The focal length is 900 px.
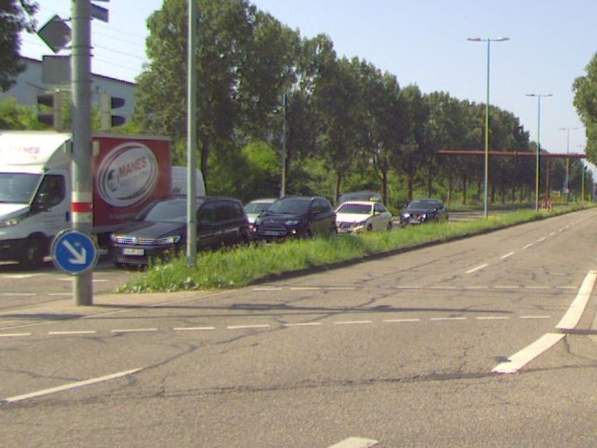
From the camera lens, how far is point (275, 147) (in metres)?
61.1

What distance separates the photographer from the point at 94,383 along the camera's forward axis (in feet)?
26.8

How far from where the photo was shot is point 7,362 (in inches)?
361

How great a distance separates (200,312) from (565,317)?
519cm

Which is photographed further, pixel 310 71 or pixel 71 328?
pixel 310 71

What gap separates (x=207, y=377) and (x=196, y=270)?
9.09 meters

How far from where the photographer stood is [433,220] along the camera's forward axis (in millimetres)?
35769

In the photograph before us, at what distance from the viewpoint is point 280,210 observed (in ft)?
92.9

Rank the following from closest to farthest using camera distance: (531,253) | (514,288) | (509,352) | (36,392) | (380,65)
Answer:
(36,392), (509,352), (514,288), (531,253), (380,65)

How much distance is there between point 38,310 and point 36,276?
217 inches

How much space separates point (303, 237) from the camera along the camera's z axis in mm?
23090

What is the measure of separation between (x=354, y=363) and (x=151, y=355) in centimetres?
208

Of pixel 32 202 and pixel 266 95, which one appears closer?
pixel 32 202

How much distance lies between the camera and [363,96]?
7477 centimetres

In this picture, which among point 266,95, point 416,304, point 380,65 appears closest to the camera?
point 416,304

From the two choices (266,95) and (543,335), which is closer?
(543,335)

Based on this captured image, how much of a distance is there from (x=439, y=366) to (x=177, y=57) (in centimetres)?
3865

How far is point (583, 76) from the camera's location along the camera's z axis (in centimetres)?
3396

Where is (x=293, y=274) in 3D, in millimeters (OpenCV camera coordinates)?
(-33, 1014, 19075)

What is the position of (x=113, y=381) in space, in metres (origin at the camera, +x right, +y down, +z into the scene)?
(-1.56, 1.32, 8.15)

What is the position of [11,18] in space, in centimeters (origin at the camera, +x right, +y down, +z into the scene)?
(-875, -613, 2990)

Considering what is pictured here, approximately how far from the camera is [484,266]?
21810 mm

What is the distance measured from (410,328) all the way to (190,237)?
7329 millimetres
